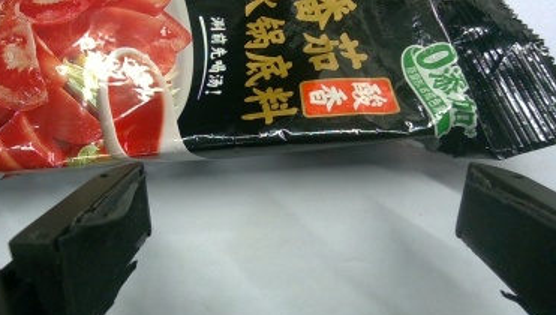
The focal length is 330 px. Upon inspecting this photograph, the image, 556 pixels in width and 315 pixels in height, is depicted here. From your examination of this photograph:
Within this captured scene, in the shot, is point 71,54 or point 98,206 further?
point 71,54

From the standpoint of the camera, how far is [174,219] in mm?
131

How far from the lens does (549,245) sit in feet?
0.212

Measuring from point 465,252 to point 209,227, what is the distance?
0.313 feet

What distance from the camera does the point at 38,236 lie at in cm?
5.6

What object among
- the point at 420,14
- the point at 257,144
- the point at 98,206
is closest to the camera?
the point at 98,206

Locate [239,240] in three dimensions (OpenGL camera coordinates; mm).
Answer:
(-15, -32, -125)

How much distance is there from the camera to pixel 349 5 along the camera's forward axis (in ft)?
0.450

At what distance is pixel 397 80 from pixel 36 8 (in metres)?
0.142

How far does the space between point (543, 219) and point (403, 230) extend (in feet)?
0.194

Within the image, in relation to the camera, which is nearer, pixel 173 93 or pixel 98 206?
pixel 98 206

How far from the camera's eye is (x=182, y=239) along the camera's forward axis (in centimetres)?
12.7

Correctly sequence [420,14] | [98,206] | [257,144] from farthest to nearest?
[420,14] → [257,144] → [98,206]

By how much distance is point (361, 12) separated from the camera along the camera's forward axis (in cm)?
13.4

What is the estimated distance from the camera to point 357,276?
0.381 feet

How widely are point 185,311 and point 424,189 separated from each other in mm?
101

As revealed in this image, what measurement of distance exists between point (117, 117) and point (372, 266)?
0.342ft

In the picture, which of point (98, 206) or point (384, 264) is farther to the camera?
point (384, 264)

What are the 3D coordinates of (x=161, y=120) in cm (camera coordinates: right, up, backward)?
(-4.1, 1.3, -11.3)

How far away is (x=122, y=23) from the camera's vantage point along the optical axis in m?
0.126

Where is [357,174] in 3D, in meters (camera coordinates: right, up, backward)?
(0.032, -0.007, -0.133)

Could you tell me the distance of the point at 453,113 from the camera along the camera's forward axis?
0.353ft
